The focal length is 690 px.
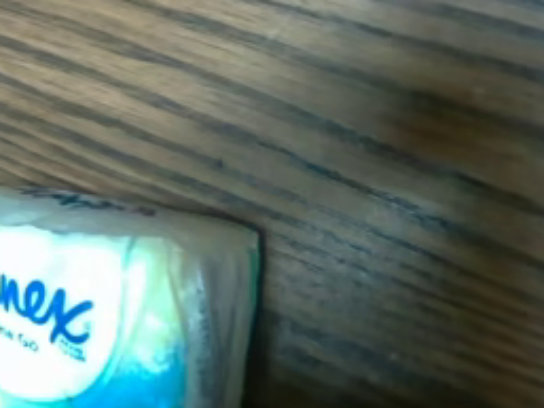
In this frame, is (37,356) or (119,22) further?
(119,22)

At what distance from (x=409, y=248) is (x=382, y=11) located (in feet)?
0.104

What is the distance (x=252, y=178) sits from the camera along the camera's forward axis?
0.100 metres

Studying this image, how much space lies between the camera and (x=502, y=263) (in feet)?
0.301

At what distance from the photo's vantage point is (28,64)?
10.9cm

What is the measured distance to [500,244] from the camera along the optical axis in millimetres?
92

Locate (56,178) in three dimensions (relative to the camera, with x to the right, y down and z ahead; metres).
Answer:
(-0.035, -0.004, 0.109)

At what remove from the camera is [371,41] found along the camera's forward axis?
0.309 feet

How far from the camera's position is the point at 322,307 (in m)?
0.098

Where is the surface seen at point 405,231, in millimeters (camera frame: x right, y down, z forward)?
(17, 4, 95)

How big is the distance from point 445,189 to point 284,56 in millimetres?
28

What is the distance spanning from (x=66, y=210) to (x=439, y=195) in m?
0.050

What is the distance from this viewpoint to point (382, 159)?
0.311ft

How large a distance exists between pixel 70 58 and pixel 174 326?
0.050 m

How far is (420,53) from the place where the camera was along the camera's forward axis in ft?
0.304
